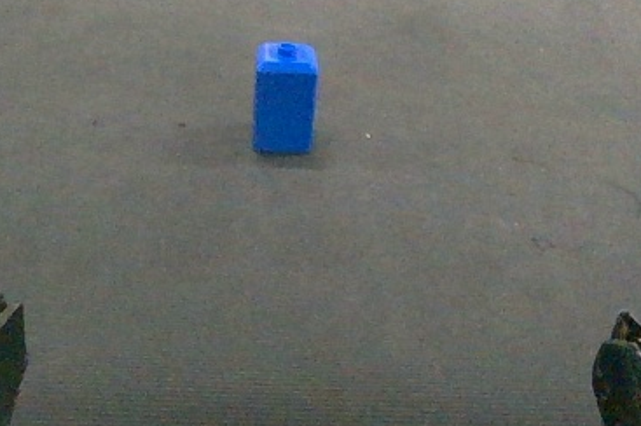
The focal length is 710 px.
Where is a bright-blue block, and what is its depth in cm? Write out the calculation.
Pixel: (282, 110)
Opposite edges: (282, 152), (289, 42)
Span in the image = sqrt((289 - 282)^2 + (152 - 42)^2) = 110 px
Real span: about 8.4 cm
Depth = focal length * real span / span in the image = 710 * 8.4 / 110 = 54.2 cm
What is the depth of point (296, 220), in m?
0.475
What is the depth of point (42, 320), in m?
0.390
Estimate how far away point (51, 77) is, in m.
0.648
